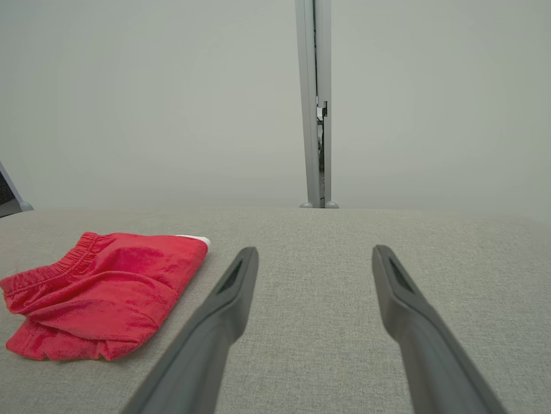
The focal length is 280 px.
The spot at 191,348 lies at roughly 2.6 inches from the camera.
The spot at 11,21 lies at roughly 30.1 inches from the camera.
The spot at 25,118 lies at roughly 34.9 inches from the camera.
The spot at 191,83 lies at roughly 29.0 inches from the camera.
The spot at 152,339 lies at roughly 10.5 inches from the camera.
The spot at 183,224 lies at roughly 18.7 inches from the camera.
